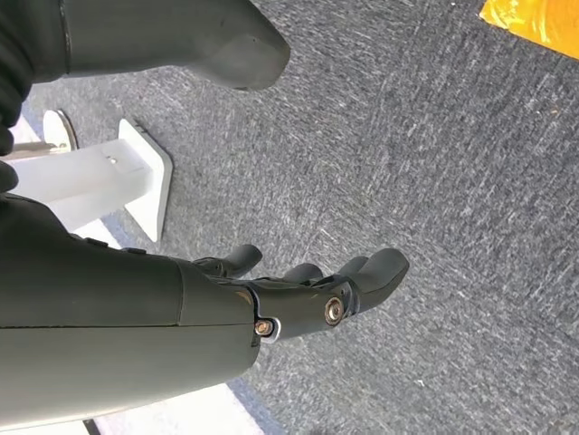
Prompt: Need the farther of the spot at column 417, row 367 and the spot at column 534, row 258 from the camera.
Response: spot at column 417, row 367

Prompt: Say which is more distant from the camera: the spot at column 294, row 83 or the spot at column 517, row 82.
Response: spot at column 294, row 83

Prompt: Report the depth value at the spot at column 443, row 268. In centimetres, please.
Response: 59.9

Prompt: Please give distance of the spot at column 296, row 92 from the spot at column 294, row 83. In centimetres, please.
Response: 1.6

Prompt: Tell me the distance from the viewpoint to the spot at column 429, row 256. In centimetres, please.
Response: 61.2

Prompt: Estimate the camera's range to the spot at column 296, row 92. In centimetres, please.
Response: 72.4

Prompt: The spot at column 534, row 258 and the spot at column 517, row 82: distance? In centimetres, please.
Response: 22.8

